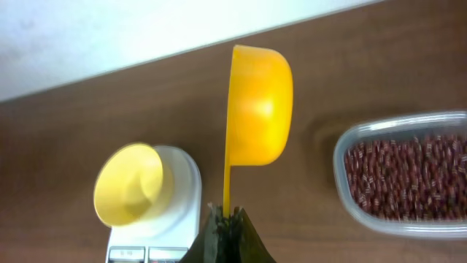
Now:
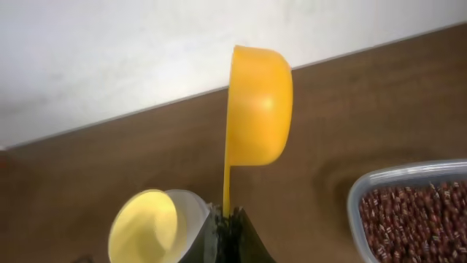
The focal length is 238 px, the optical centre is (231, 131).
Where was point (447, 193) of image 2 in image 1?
[429, 145]
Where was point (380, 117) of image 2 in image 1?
[371, 74]
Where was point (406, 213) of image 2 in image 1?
[388, 165]
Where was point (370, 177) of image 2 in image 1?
[356, 131]
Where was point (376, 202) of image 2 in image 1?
[361, 155]
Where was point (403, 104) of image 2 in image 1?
[395, 61]
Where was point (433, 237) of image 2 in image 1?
[412, 186]
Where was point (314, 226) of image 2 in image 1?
[300, 180]
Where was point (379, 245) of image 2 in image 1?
[360, 194]
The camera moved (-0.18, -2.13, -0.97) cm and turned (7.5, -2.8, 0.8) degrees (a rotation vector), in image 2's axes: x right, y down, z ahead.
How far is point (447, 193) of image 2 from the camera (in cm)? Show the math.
Match in image 1: (429, 145)
Lens distortion: small
Without the rotation = (429, 145) rotated by (-7.5, 2.8, -0.8) degrees = (453, 175)
Parallax in y = 175 − 193 = -18 px
Pixels from centre = 175 − 131 = 44 px
Depth = (focal length × move down − pixels from centre × move ahead) ÷ parallax = (238 × (-2.13) − 44 × (-0.97)) ÷ (-18) = (-506.94 − (-42.68)) ÷ (-18) = -464.26 ÷ (-18) = 25.8 cm
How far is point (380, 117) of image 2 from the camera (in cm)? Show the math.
Match in image 1: (371, 74)
Lens distortion: small
Without the rotation = (371, 74) rotated by (-7.5, 2.8, -0.8) degrees = (383, 103)
Parallax in y = 103 − 117 = -14 px
Pixels from centre = 103 − 131 = -28 px
Depth = (focal length × move down − pixels from centre × move ahead) ÷ parallax = (238 × (-2.13) − (-28) × (-0.97)) ÷ (-14) = (-506.94 − 27.16) ÷ (-14) = -534.1 ÷ (-14) = 38.1 cm
